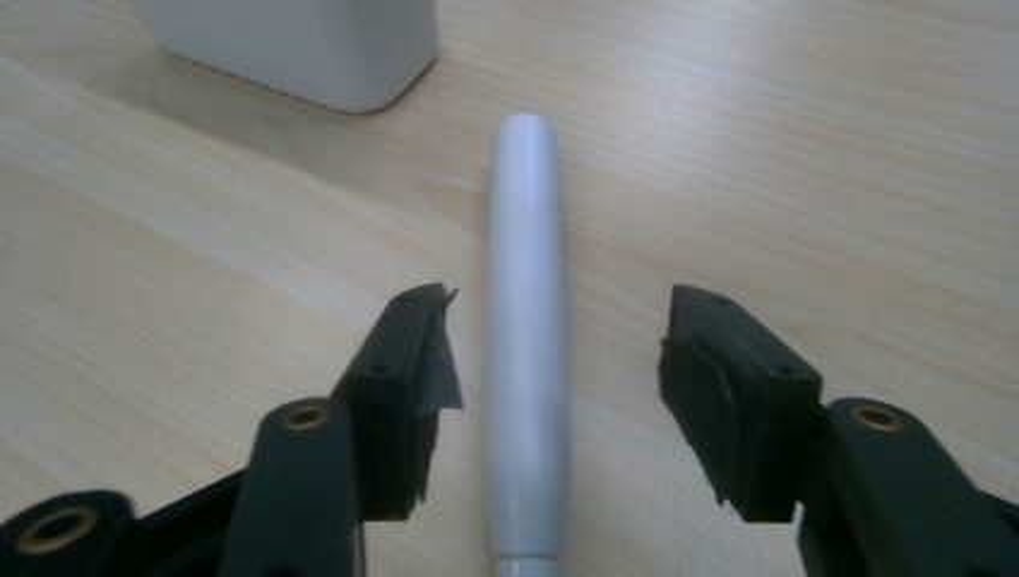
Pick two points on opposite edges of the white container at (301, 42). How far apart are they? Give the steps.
True span ≈ 12.4 cm
Opposite edges: (181, 56), (436, 56)
Span in pixels = 436 - 181 = 255 px
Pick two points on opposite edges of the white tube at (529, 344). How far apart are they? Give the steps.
True span ≈ 2.3 cm
Opposite edges: (489, 344), (565, 344)
Span in pixels = 565 - 489 = 76 px
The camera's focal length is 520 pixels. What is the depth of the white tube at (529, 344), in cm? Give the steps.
Depth = focal length * true span / span in pixels = 520 * 2.3 / 76 = 15.7 cm
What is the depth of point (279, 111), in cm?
24.0
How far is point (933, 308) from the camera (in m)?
0.176
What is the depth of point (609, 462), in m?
0.154
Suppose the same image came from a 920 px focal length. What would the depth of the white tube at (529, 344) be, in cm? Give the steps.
Depth = focal length * true span / span in pixels = 920 * 2.3 / 76 = 27.8 cm
